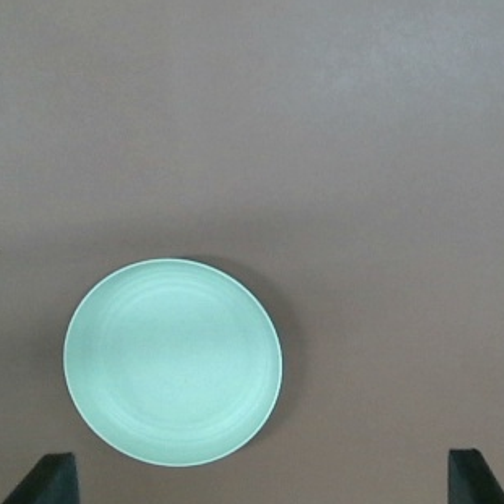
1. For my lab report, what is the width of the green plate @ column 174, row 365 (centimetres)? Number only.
22.2
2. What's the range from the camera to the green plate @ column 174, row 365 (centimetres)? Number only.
65.6
